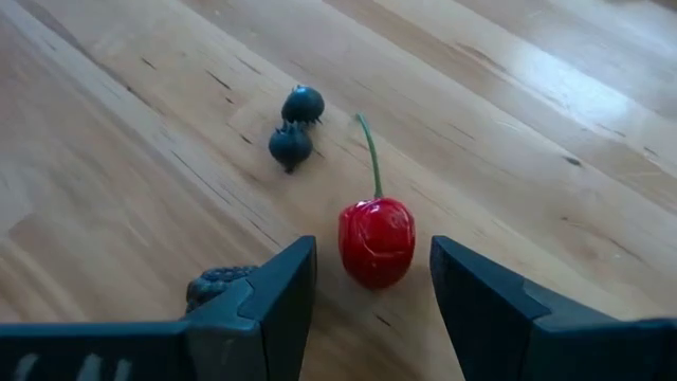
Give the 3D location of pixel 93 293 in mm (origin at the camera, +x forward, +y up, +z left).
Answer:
(102, -30, 75)

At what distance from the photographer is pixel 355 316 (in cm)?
10.5

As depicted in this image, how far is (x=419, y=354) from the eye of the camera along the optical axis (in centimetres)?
10.2

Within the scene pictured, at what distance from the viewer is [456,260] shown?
0.086 metres

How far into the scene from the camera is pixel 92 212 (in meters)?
0.112

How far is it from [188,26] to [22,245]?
0.339 feet

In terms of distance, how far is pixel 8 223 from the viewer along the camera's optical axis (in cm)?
10.8

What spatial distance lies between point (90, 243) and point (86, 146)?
0.037 meters

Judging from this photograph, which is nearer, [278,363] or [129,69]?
[278,363]

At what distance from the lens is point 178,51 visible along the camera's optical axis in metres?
0.142

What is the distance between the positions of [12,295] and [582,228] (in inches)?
7.30

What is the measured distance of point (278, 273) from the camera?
3.07 inches

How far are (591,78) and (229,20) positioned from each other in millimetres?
165

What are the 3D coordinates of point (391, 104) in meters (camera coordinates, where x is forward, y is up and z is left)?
(0.139, 0.036, -0.019)

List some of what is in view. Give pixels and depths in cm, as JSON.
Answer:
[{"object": "red cherry", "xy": [377, 240], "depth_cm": 9.8}, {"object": "upright stem", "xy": [373, 156], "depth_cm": 12.8}]

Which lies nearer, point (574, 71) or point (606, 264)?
point (606, 264)

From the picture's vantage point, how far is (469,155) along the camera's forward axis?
0.132 meters

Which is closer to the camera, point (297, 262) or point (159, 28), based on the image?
point (297, 262)
